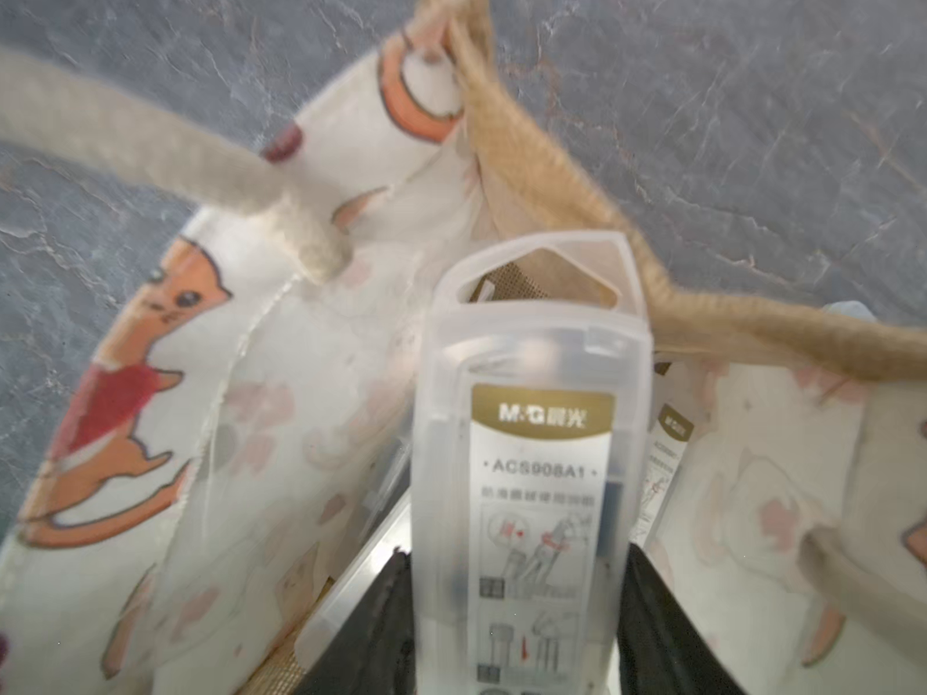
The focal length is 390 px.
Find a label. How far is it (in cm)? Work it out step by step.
Position in the image: (538, 432)
Edges: (470, 538), (595, 545)
Size in pixels = √((595 - 470)² + (545 - 538)²) = 125 px
Real size ≈ 2.2 cm
Depth = focal length × real size / size in pixels = 390 × 2.2 / 125 = 6.9 cm
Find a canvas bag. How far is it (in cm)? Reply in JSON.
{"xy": [155, 623], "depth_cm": 10.2}
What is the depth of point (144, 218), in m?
0.214
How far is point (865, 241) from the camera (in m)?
0.214
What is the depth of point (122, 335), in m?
0.070
